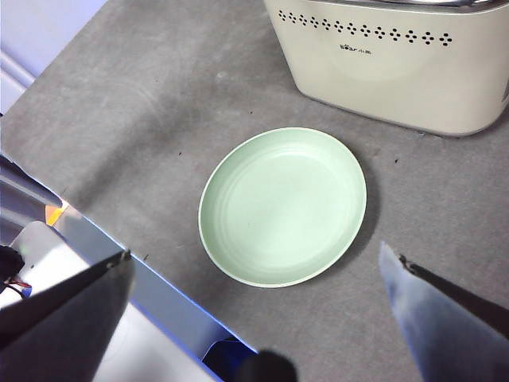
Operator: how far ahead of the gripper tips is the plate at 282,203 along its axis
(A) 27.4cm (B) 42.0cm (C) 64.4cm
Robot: A
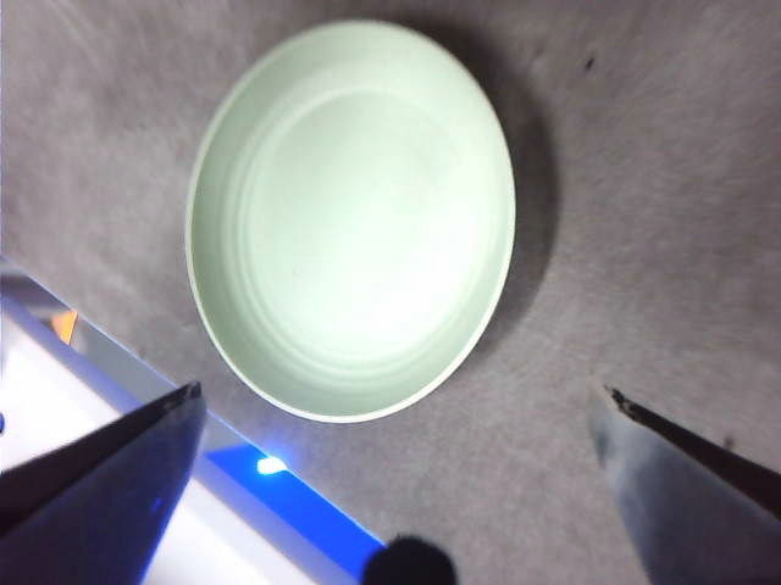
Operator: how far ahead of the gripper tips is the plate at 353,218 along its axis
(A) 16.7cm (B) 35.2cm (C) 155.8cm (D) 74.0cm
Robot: A
